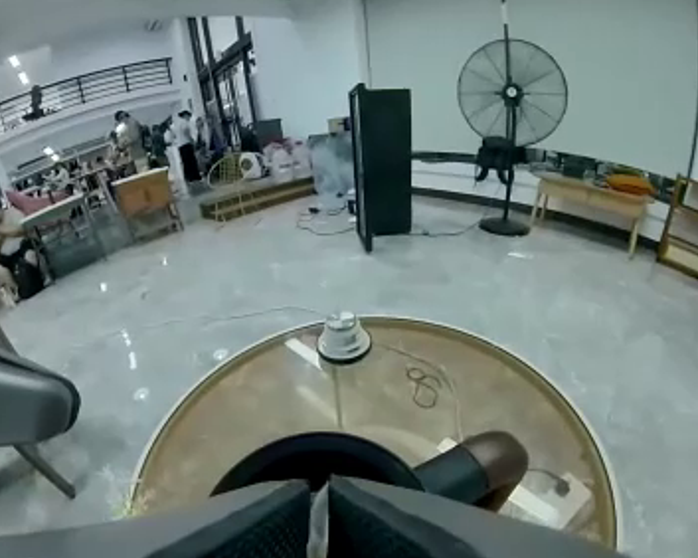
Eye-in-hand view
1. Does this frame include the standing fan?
yes
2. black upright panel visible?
yes
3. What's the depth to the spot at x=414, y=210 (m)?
2.85
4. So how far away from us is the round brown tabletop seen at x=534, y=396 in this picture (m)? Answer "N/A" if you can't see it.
0.37
